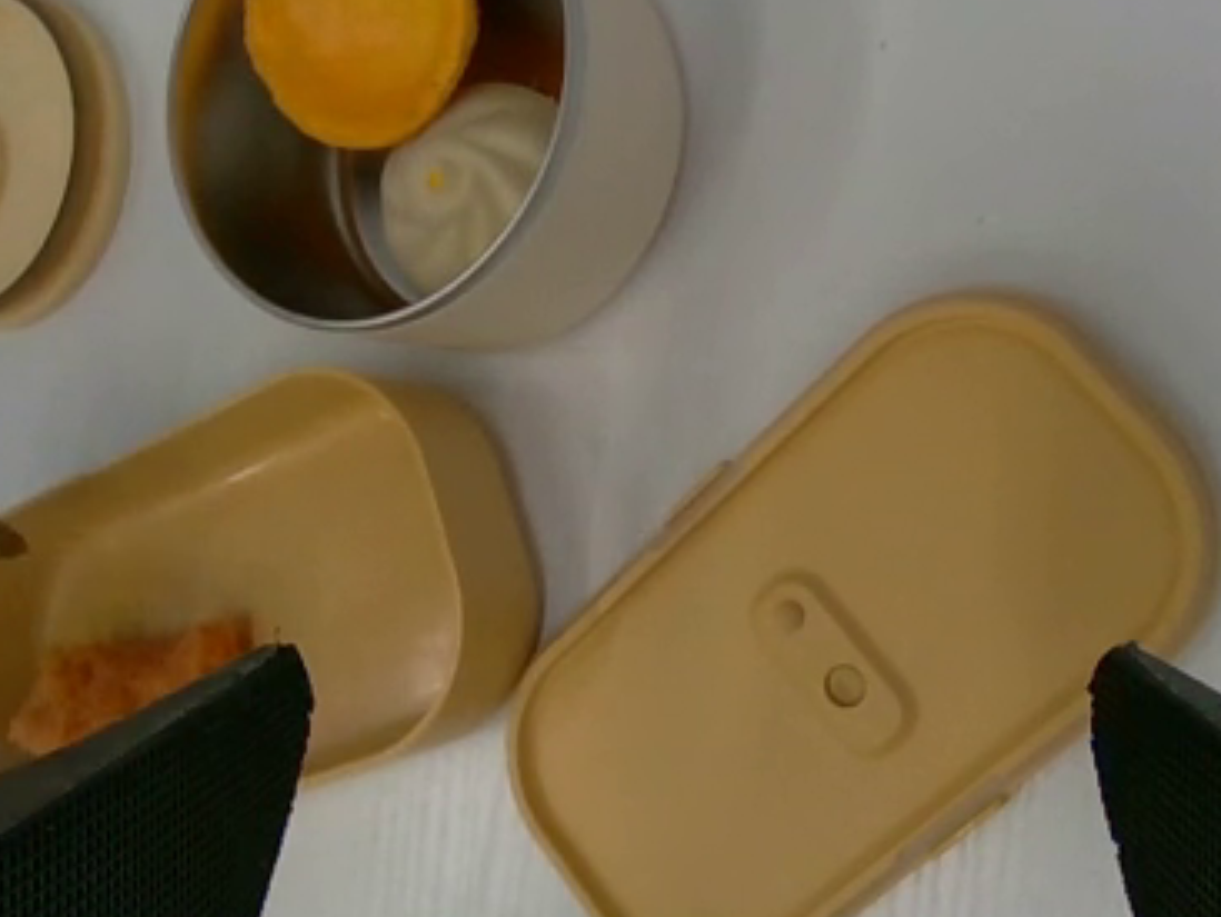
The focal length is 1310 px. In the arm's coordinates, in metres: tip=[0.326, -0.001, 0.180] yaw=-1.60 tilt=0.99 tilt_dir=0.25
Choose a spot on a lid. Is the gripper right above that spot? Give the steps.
Lid: at (862, 631)
Where the gripper would land: (972, 619)
Error right in the image ≈ -0.026 m
Error up in the image ≈ -0.004 m
Image right, in the arm's axes = (cos(yaw), sin(yaw)) = (cos(-1.60), sin(-1.60)) = (-0.029, -1.000)
Image up, in the arm's axes = (-sin(yaw), cos(yaw)) = (1.000, -0.029)
Move = error right × image right + error up × image up = -0.026 × (-0.029, -1.000) + (-0.004) × (1.000, -0.029) = (-0.003, 0.026) m
Target = tip + move = (0.326, -0.001) + (-0.003, 0.026) = (0.323, 0.025) m
Length of the move = √((-0.003)² + 0.026²) = 0.026 m
Lined up (within 0.02 m)? 0.026 ≥ 0.02, so no
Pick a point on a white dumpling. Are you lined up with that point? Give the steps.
White dumpling: at (462, 178)
Where the gripper would land: (972, 619)
Error right in the image ≈ -0.113 m
Error up in the image ≈ 0.104 m
Image right, in the arm's axes = (cos(yaw), sin(yaw)) = (cos(-1.60), sin(-1.60)) = (-0.029, -1.000)
Image up, in the arm's axes = (-sin(yaw), cos(yaw)) = (1.000, -0.029)
Move = error right × image right + error up × image up = -0.113 × (-0.029, -1.000) + 0.104 × (1.000, -0.029) = (0.107, 0.110) m
Target = tip + move = (0.326, -0.001) + (0.107, 0.110) = (0.433, 0.109) m
Length of the move = √(0.107² + 0.110²) = 0.153 m
Lined up (within 0.02 m)? 0.153 ≥ 0.02, so no
